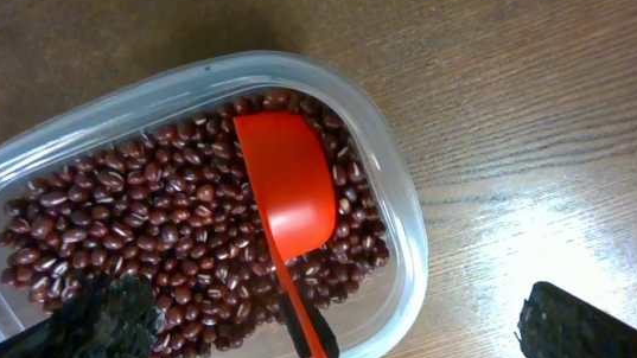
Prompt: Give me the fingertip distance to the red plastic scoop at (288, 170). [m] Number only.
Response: 0.058

